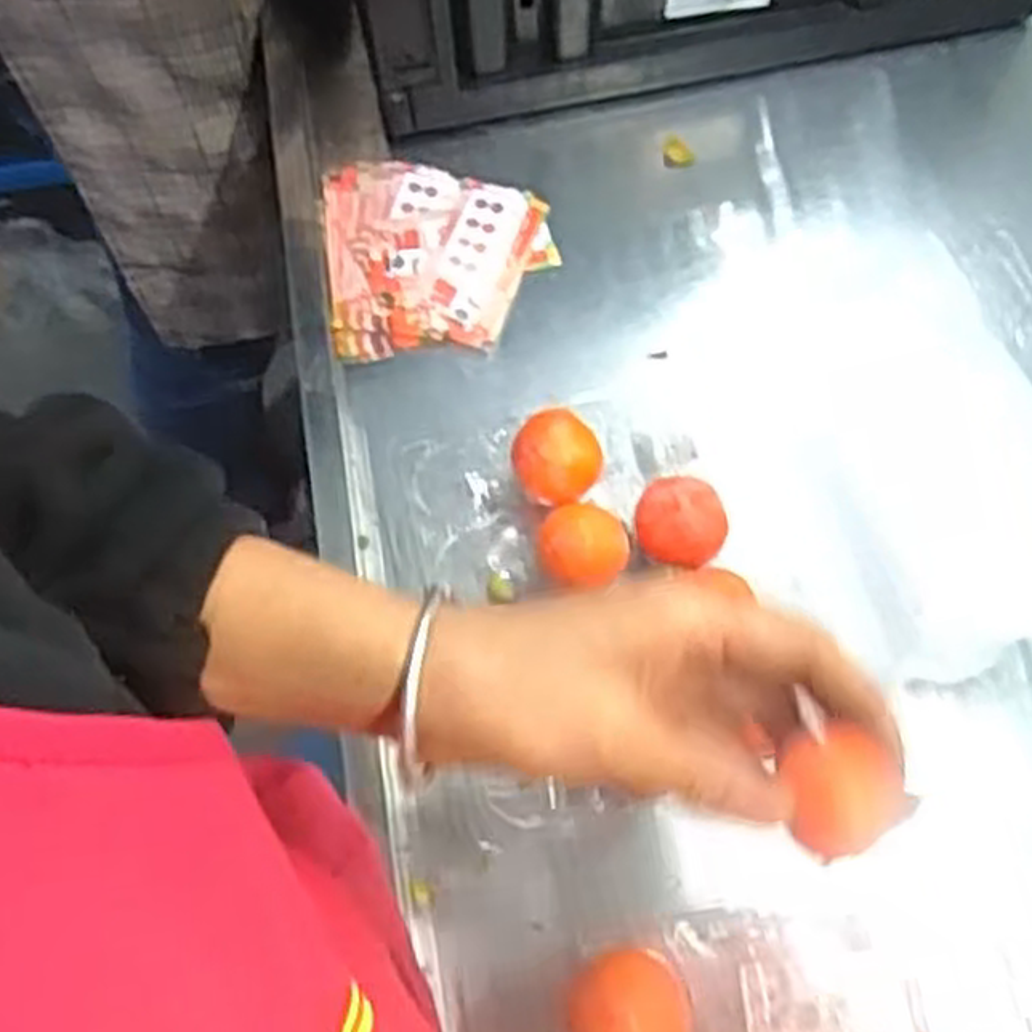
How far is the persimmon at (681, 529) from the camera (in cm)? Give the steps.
Opposite edges: (680, 474), (680, 570)
Physical size ≈ 4.5 cm
Size in pixels = 570 - 474 = 96 px
Focal length ≈ 1200 px
Distance = focal length × physical size / size in pixels = 1200 × 4.5 / 96 = 56.2 cm
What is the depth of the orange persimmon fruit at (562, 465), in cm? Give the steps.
Opposite edges: (555, 406), (555, 509)
Physical size ≈ 5.0 cm
Size in pixels = 509 - 406 = 103 px
Distance = focal length × physical size / size in pixels = 1200 × 5.0 / 103 = 58.3 cm
